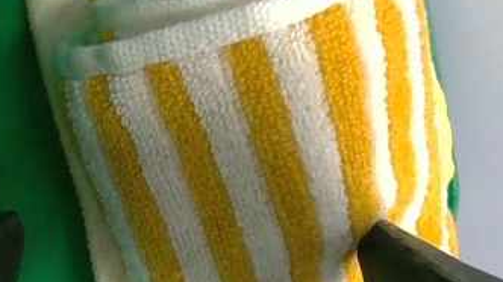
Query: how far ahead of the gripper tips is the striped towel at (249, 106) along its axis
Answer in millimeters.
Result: 7 millimeters
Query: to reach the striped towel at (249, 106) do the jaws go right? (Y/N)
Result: Y
